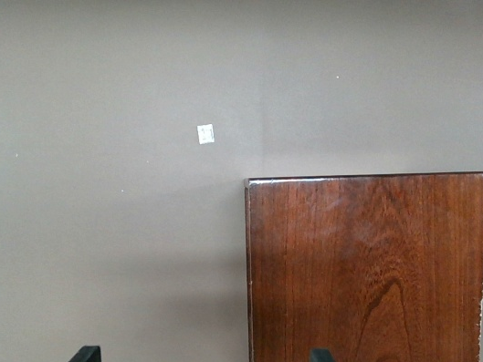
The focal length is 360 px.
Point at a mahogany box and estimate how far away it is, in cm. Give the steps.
Location: (367, 302)
Edge pixels: (247, 305), (481, 305)
Span in pixels = 481 − 247 = 234 px
Real span ≈ 25.9 cm
Depth = focal length × real span ÷ span in pixels = 360 × 25.9 ÷ 234 = 39.8 cm
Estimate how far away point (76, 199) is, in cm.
58.3
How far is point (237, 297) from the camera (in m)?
0.600
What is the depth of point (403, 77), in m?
0.559
